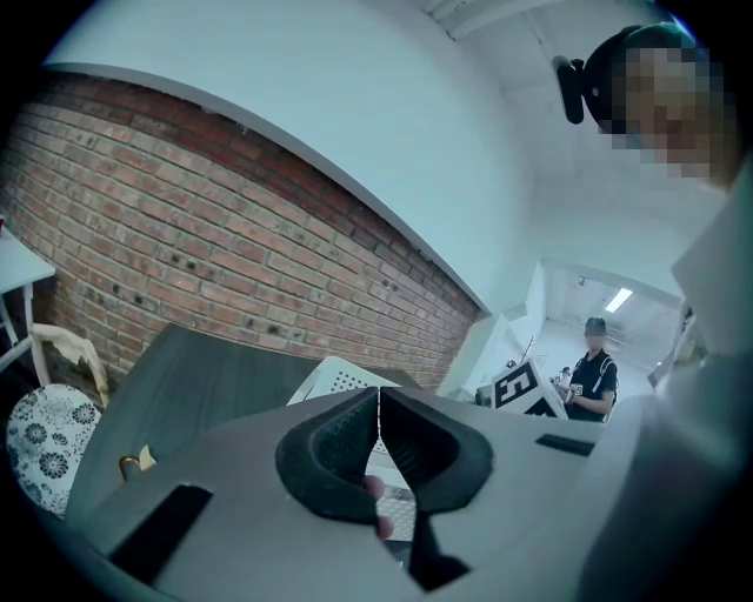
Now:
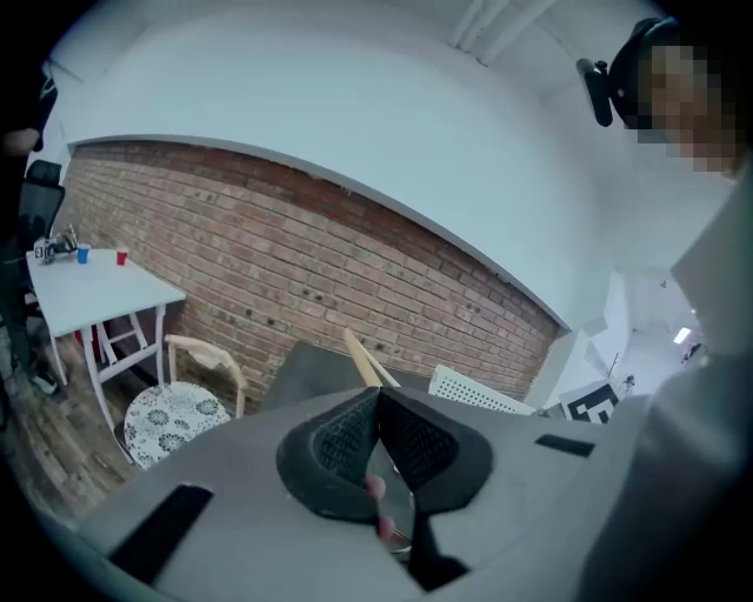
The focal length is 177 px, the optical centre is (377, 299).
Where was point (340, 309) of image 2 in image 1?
[218, 281]
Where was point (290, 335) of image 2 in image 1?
[160, 317]
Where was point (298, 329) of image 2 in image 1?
[169, 309]
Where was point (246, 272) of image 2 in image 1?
[113, 234]
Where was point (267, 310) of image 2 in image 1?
[134, 285]
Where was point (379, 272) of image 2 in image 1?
[271, 233]
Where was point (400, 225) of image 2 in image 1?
[304, 175]
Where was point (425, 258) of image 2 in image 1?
[333, 220]
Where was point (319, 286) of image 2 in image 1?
[191, 250]
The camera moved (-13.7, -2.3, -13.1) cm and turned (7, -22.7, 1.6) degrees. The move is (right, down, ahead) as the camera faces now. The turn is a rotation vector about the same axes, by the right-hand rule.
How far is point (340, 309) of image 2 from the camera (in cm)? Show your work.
Same point in image 1: (218, 281)
Lens distortion: too large to triangulate
Estimated depth ≈ 76.6 cm
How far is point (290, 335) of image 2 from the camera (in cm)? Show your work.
Same point in image 1: (160, 317)
Lens distortion: too large to triangulate
Estimated depth ≈ 73.9 cm
